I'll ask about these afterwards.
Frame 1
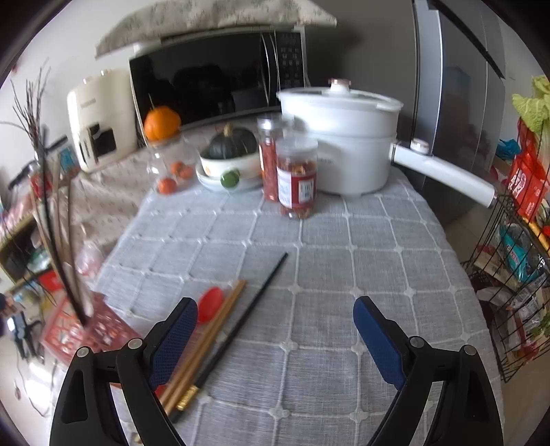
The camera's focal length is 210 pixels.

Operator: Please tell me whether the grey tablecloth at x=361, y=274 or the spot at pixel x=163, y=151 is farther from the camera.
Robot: spot at pixel x=163, y=151
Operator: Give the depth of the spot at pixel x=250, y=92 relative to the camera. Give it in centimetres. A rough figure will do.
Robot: 45
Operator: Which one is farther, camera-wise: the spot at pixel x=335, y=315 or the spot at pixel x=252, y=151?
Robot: spot at pixel x=252, y=151
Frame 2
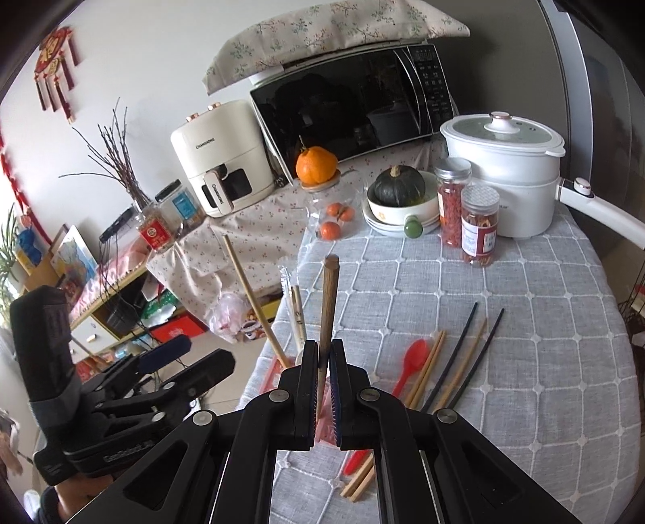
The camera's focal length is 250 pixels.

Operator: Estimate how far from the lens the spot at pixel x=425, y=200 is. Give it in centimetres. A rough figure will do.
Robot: 40
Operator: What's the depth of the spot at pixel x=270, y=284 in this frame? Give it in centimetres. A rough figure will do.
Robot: 70
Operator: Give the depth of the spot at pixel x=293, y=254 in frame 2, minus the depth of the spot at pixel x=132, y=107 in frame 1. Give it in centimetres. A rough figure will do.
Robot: 29
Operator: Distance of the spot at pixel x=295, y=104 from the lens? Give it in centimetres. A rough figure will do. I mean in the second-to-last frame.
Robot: 28
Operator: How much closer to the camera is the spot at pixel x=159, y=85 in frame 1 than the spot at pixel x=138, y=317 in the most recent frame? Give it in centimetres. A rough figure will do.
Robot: 44
